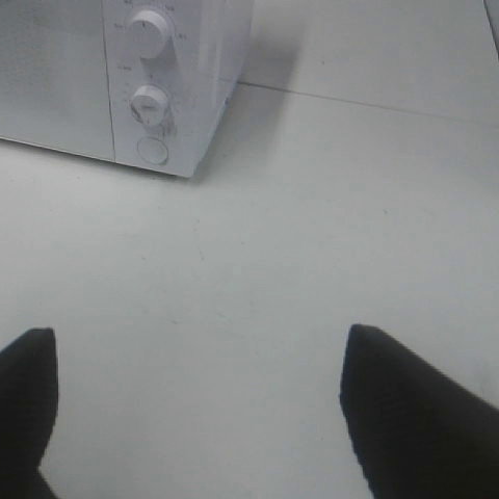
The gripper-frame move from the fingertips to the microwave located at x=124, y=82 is 0.066 m to the left, 0.024 m up and 0.433 m forward.
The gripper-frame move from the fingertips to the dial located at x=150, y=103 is 0.039 m to the left, 0.007 m up and 0.414 m forward.
